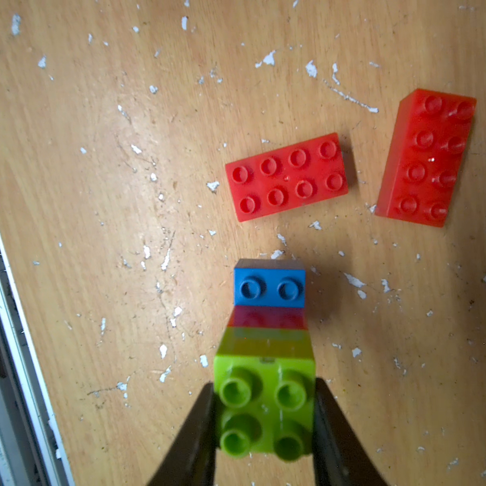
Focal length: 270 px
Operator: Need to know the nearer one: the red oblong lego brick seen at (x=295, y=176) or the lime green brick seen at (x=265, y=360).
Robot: It's the lime green brick.
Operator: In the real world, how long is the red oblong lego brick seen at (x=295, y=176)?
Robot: I'd put the red oblong lego brick seen at (x=295, y=176) at 2.5in.
